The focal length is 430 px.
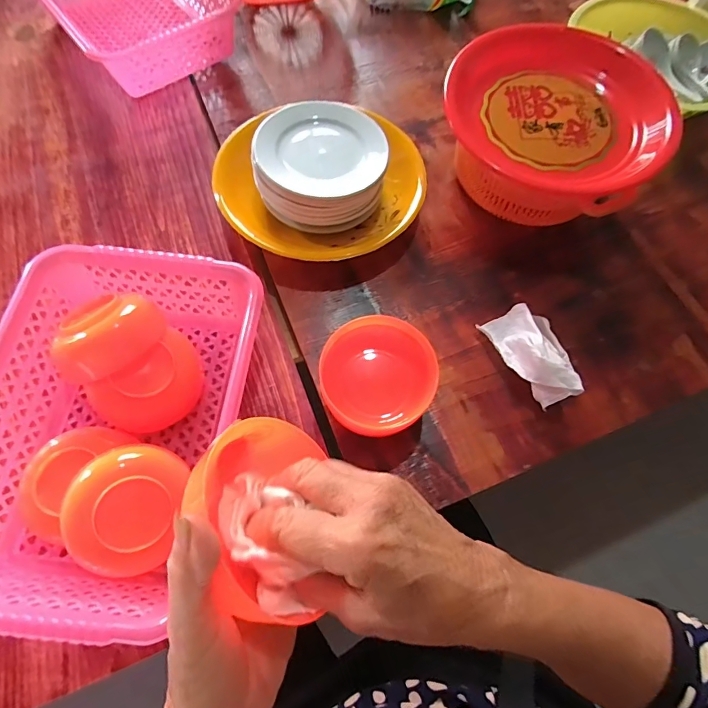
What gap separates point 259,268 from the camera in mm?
501

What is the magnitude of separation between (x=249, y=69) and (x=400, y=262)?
0.388 meters

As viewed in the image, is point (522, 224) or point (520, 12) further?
point (520, 12)

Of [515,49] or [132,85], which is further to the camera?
[132,85]

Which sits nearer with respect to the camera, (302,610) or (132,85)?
(302,610)

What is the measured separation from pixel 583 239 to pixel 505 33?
240 millimetres

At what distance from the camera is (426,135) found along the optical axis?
0.592 metres

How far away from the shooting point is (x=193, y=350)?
43.5cm

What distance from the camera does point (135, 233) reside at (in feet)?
1.662

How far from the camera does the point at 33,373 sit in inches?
15.62

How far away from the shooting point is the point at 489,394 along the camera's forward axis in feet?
1.442

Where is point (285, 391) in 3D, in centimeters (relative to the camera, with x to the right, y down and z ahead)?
(-7.0, 3.8, 44.3)

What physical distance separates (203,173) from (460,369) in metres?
0.400

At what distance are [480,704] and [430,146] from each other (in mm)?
607

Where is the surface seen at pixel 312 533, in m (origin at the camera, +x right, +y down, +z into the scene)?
(-0.019, 0.083, 0.199)

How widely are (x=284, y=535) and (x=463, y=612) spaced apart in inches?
3.47

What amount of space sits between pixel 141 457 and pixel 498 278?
41.9 centimetres

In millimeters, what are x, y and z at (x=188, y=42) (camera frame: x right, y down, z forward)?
(-215, -405, 562)

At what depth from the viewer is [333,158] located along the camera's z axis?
47.8cm

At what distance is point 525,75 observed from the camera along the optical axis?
0.522 metres

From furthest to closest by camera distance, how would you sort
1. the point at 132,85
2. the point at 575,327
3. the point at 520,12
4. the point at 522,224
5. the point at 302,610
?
the point at 520,12 > the point at 132,85 > the point at 522,224 > the point at 575,327 > the point at 302,610

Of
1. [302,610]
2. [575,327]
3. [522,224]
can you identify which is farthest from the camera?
[522,224]

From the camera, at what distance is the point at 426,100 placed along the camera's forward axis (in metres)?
0.620
